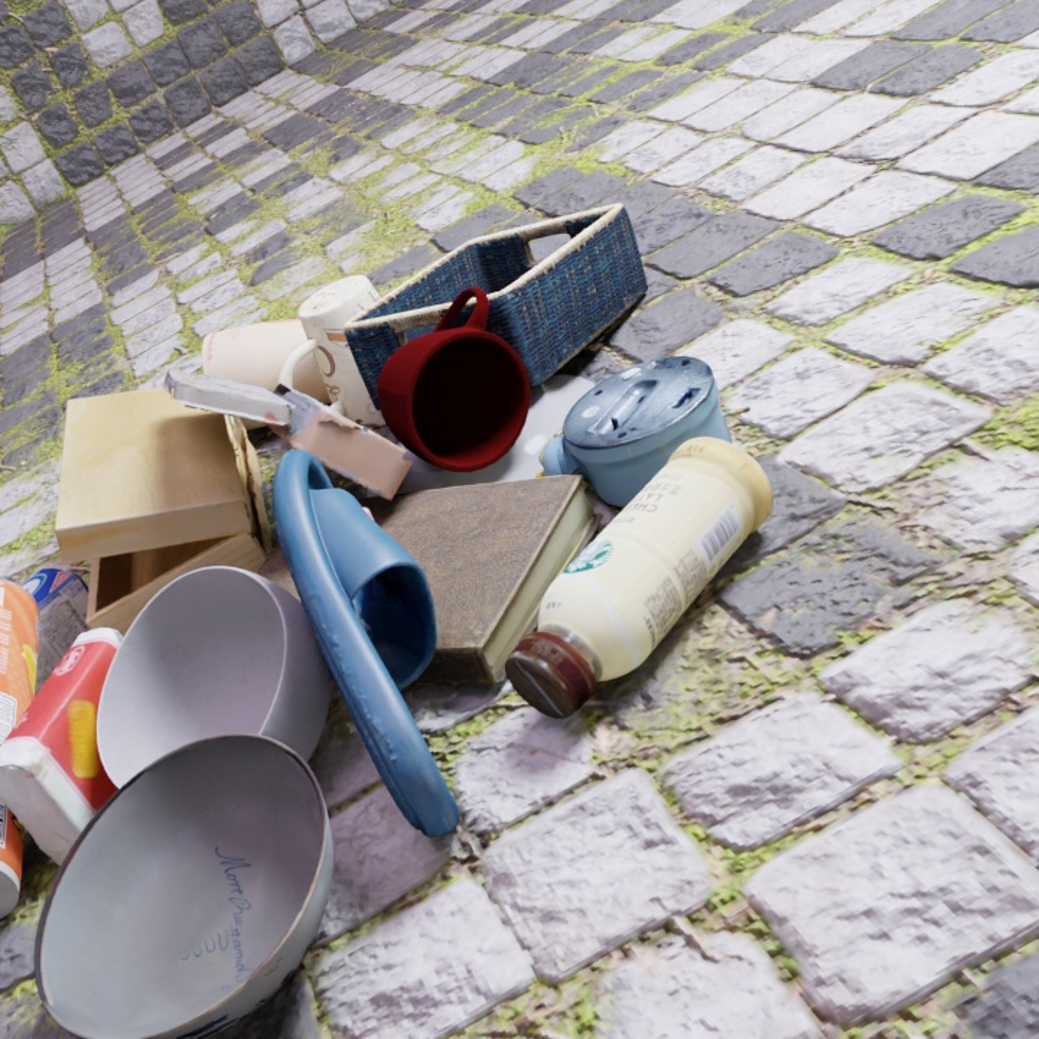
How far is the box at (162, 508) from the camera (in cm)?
94.6
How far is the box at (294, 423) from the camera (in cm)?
86.9
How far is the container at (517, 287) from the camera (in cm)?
94.8
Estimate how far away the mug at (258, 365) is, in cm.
109.9
